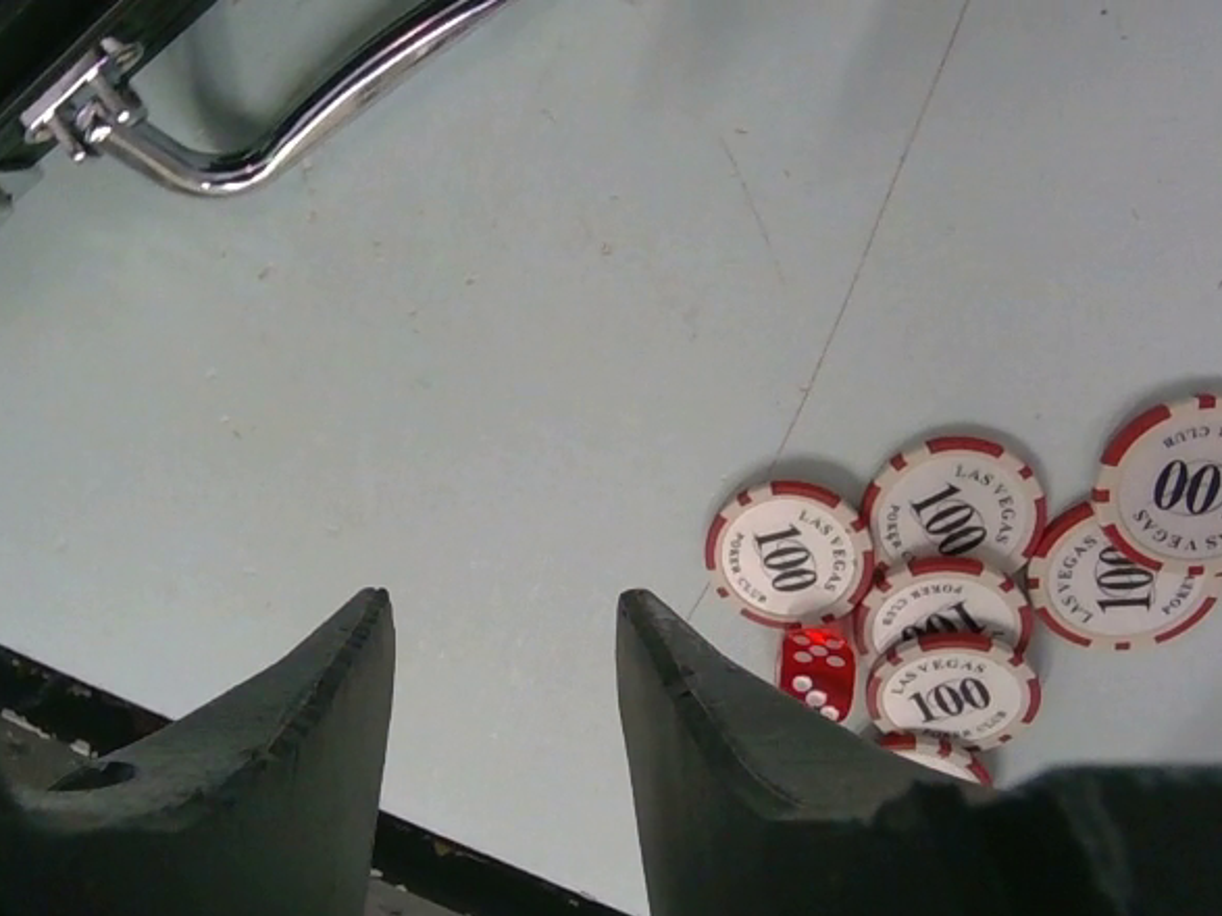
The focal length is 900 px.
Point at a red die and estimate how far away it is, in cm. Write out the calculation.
Pixel: (817, 665)
Edges: (778, 667), (857, 674)
Size in pixels = sqrt((857 - 778)**2 + (674 - 667)**2) = 79 px
Physical size ~ 1.9 cm
Depth = focal length * physical size / size in pixels = 900 * 1.9 / 79 = 21.6 cm
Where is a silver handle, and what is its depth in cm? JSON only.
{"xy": [302, 115], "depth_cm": 20.0}
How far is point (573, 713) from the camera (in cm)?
26.0
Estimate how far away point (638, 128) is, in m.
0.19
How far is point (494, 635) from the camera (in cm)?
25.6
